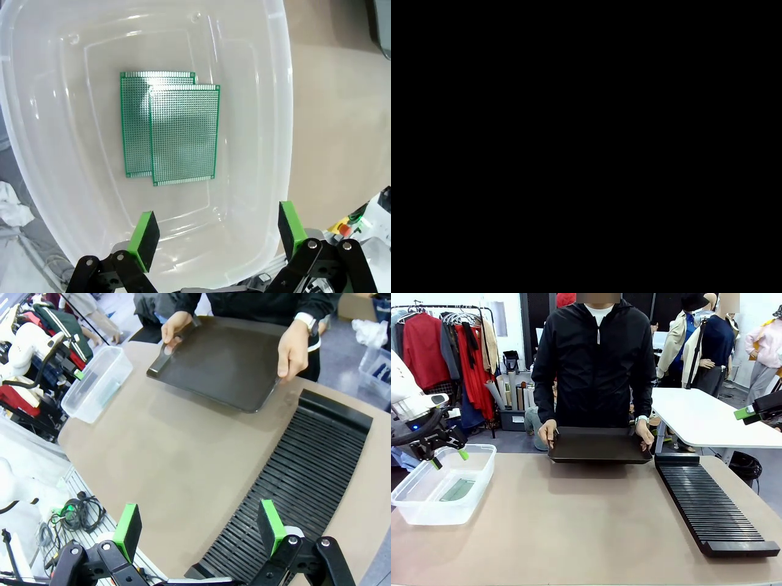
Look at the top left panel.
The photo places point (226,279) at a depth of 24.2 cm.
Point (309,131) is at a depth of 32.4 cm.
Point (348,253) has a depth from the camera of 8.9 cm.
